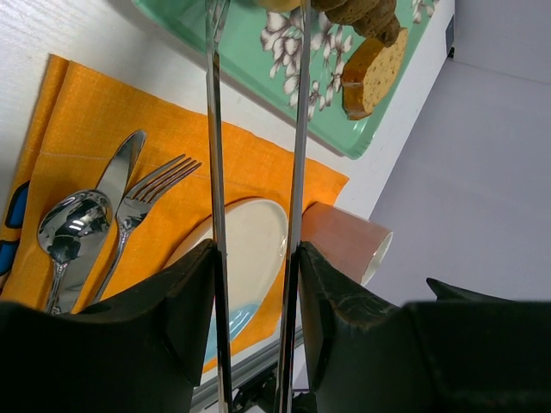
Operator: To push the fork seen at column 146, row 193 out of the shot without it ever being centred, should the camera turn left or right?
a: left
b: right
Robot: b: right
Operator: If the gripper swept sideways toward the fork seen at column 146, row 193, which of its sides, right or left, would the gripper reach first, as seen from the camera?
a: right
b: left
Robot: a: right
